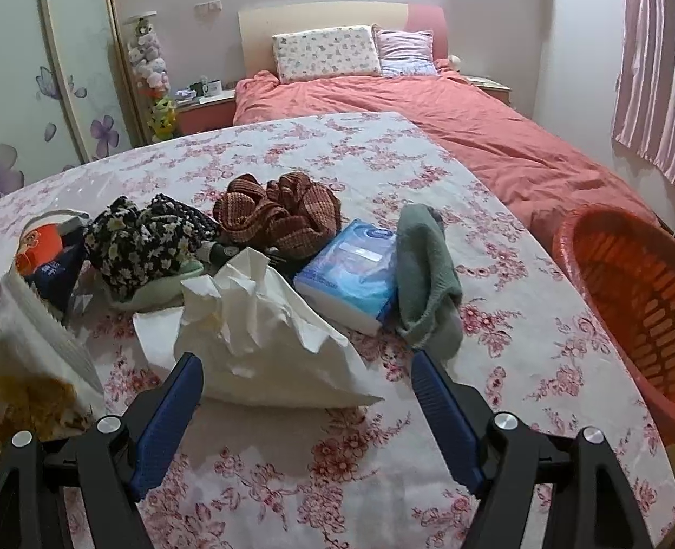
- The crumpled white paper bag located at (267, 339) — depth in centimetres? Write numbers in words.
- Thirteen centimetres
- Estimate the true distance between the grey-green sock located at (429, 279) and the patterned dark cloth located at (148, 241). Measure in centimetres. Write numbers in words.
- Sixteen centimetres
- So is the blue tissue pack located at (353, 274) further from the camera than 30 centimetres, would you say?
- No
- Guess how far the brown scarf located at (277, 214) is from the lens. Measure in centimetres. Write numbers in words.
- Twenty-one centimetres
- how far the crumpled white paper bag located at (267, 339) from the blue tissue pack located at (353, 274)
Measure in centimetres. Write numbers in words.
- Seven centimetres
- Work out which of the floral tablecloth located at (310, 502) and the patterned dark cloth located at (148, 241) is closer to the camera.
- The floral tablecloth
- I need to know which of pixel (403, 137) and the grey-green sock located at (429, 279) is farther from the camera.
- Pixel (403, 137)
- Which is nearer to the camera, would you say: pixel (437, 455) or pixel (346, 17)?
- Pixel (437, 455)
